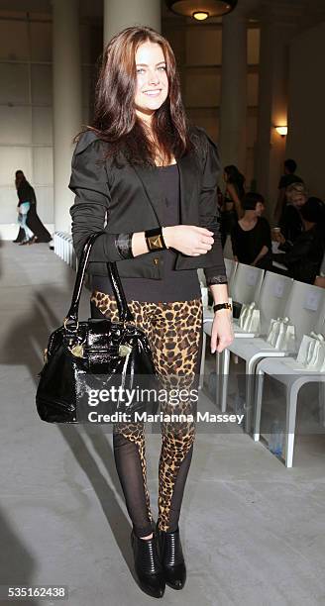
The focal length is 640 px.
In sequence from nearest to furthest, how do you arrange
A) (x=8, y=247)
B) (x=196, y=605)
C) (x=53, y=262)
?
1. (x=196, y=605)
2. (x=53, y=262)
3. (x=8, y=247)

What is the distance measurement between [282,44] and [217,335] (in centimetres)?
1387

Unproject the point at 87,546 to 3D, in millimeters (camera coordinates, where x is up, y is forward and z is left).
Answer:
(-935, 2479, 287)

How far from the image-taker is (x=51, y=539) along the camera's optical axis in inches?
100

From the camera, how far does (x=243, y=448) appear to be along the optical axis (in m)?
3.51

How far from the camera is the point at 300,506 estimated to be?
9.29ft

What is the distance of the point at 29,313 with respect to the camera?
23.5ft

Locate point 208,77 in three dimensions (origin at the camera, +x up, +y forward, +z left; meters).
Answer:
(6.39, 18.30, -1.31)

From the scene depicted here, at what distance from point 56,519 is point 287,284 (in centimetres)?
241

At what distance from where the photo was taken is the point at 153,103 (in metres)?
1.82

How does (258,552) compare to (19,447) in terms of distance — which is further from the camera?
(19,447)

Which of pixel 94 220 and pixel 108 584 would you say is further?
pixel 108 584

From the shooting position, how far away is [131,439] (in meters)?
2.01

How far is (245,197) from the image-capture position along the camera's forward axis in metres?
6.25

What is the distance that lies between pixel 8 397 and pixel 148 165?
287 centimetres

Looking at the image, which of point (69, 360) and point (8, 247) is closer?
point (69, 360)

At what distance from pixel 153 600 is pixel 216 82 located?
17891mm

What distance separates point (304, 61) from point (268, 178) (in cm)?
327

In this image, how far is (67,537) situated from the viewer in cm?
255

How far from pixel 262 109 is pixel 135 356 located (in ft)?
45.9

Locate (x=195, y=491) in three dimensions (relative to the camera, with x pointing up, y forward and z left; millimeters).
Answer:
(-866, 2959, -152)

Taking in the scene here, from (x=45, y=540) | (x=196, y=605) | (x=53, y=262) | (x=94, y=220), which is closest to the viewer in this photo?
(x=94, y=220)

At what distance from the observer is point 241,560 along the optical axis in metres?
2.39
